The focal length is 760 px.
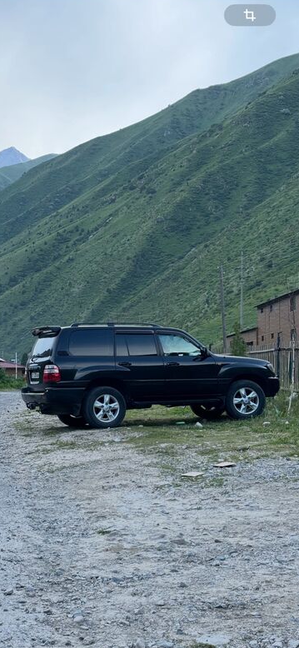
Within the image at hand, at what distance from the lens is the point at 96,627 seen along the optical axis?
180 inches

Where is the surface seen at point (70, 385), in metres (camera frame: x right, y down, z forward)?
(-1.46, 1.13, 14.02)

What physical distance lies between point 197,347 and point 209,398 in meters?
1.05

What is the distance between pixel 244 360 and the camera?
1507cm

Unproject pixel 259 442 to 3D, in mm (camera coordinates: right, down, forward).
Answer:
(1664, 1797, 11532)

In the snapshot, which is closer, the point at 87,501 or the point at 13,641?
the point at 13,641

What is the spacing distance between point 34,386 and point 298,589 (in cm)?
992

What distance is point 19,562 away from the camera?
6.02 meters

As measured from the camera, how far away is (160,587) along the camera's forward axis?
209 inches

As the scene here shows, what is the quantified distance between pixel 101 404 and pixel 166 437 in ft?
6.12

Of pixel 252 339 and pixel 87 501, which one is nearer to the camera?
pixel 87 501

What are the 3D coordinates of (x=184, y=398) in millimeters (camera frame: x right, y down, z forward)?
(677, 1444, 14746)

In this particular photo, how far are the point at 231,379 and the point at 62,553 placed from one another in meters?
8.90

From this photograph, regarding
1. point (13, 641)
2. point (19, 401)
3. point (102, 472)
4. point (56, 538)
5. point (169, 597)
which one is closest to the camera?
point (13, 641)

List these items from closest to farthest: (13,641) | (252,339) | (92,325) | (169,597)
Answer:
1. (13,641)
2. (169,597)
3. (92,325)
4. (252,339)

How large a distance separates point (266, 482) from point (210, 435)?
164 inches

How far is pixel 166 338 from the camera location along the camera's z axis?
1506 centimetres

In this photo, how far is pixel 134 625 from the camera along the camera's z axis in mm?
4609

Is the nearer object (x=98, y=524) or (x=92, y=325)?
(x=98, y=524)

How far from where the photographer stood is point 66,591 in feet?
17.3

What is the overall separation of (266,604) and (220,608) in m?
0.30

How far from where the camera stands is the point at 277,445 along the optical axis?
11.2m

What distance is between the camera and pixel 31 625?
4599 mm
